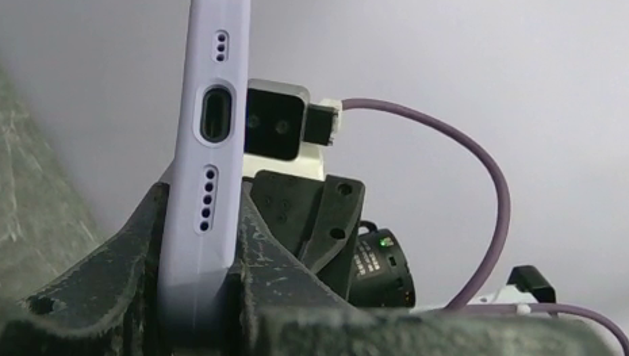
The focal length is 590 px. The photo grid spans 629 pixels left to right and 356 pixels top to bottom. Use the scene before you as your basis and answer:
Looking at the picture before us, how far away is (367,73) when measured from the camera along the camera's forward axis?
830 millimetres

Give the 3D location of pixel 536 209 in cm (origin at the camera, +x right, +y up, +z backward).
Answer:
(29.6, -4.0, -84.7)

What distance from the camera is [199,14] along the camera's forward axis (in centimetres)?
11.0

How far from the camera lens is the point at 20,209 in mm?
643

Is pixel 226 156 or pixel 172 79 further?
pixel 172 79

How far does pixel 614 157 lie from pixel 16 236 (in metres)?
0.77

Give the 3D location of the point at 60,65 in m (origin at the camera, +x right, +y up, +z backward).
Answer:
(-0.390, 0.171, -0.843)

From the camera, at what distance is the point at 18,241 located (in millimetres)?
605

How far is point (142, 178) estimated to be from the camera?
85.0 centimetres

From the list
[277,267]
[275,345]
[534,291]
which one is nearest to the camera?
[275,345]

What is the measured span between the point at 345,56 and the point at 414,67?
96mm

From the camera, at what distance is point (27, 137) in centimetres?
74.7

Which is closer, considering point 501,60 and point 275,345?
point 275,345

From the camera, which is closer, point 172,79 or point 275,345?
point 275,345

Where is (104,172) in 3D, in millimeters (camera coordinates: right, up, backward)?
(-317, 7, -852)

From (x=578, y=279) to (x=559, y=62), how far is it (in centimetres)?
29.3

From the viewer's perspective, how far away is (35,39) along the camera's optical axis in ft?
2.76

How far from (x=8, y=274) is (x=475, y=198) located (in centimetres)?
60.3

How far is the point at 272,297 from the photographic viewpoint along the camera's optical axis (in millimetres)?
82

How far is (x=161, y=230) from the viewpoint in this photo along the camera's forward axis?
0.11 m

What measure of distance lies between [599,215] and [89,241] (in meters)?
0.68

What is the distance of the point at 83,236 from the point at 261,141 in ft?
1.60

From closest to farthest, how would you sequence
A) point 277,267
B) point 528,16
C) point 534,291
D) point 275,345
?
point 275,345, point 277,267, point 534,291, point 528,16
